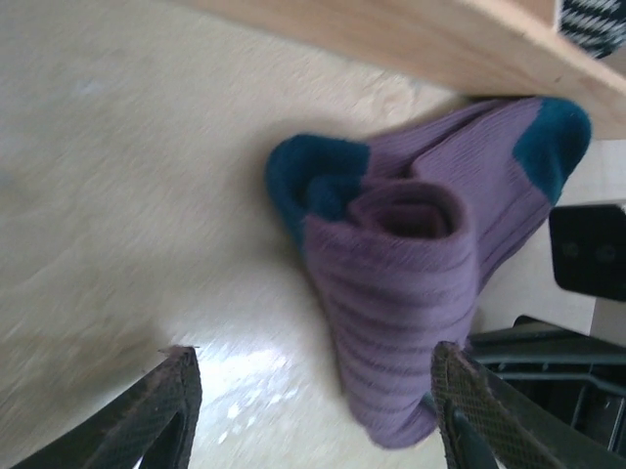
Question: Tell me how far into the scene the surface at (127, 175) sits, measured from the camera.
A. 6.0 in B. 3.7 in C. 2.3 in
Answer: B

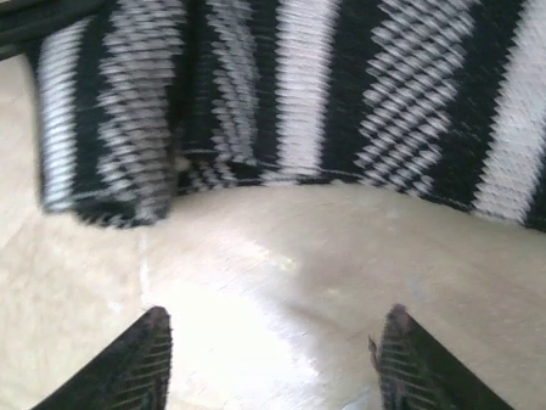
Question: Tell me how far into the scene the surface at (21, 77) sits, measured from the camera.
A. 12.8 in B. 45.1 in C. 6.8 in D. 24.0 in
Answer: C

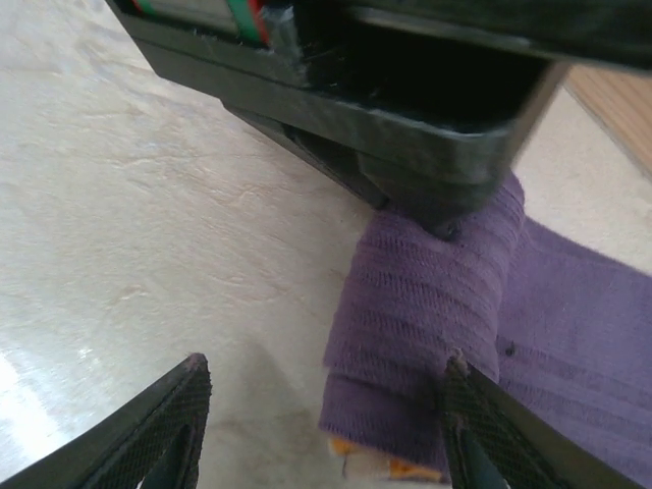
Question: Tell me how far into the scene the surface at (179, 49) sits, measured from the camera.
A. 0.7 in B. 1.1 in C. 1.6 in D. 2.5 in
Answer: D

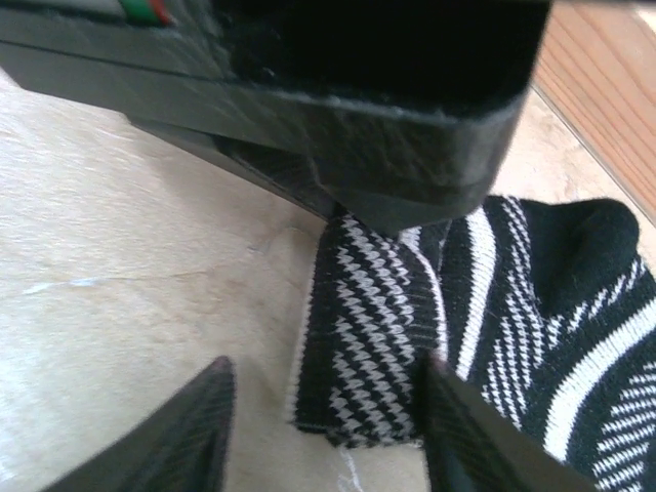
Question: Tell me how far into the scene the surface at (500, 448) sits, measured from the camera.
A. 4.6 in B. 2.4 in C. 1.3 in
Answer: B

